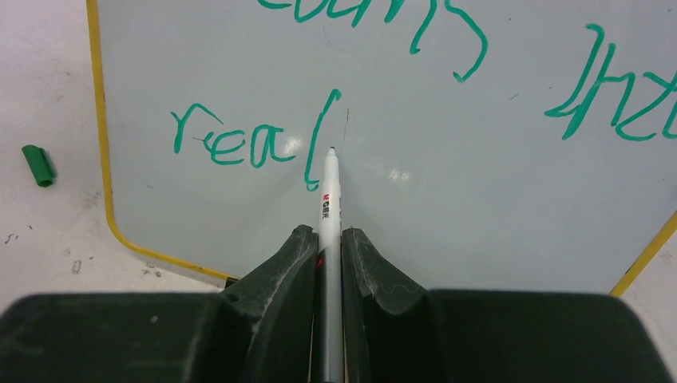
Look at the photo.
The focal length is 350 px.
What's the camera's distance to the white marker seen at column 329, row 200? about 15.9 cm
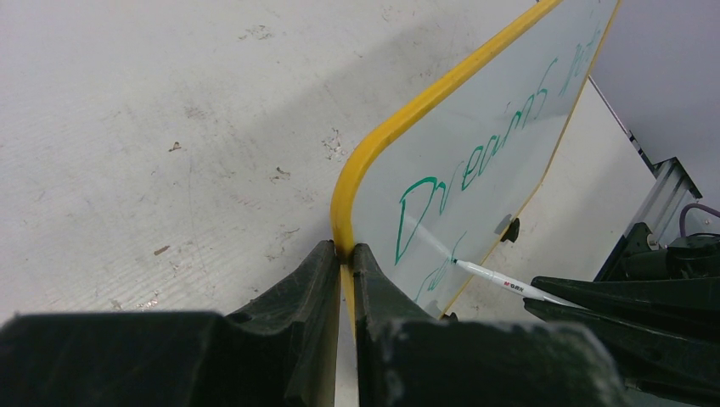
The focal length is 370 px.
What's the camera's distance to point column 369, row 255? about 12.5 cm
